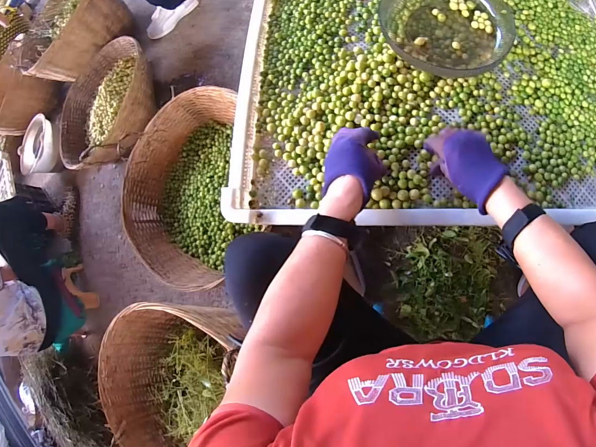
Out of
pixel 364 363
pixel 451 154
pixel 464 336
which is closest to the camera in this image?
pixel 364 363

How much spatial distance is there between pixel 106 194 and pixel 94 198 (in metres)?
0.112

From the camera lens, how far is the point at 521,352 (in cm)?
24.1

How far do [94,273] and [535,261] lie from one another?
4.792 ft

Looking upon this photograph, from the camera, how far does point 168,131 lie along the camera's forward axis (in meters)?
0.974

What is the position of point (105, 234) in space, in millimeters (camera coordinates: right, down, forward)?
(-781, 52, 1190)

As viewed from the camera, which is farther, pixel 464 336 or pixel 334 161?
pixel 464 336

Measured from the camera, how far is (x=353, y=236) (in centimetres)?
85.0

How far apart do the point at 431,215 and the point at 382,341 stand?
0.216 m

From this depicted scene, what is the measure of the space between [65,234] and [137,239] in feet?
2.308

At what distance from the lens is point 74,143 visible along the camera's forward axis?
1.154m

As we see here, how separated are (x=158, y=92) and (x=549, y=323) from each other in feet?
4.524

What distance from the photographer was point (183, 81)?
45.01 inches

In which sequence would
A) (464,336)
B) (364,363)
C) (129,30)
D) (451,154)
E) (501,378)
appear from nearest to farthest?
(501,378) < (364,363) < (451,154) < (464,336) < (129,30)

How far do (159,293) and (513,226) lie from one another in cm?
106.6

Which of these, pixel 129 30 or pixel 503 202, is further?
pixel 129 30

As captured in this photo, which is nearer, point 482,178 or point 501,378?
point 501,378

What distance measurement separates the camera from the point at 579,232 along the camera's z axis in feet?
1.132

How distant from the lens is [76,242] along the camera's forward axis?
1285 millimetres

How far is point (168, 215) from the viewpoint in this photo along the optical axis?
1.013 meters

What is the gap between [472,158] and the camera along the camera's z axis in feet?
1.274

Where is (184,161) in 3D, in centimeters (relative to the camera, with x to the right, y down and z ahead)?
(-36.2, -19.2, 100.4)

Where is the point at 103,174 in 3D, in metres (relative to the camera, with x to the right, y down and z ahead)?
(-0.834, -0.195, 1.236)
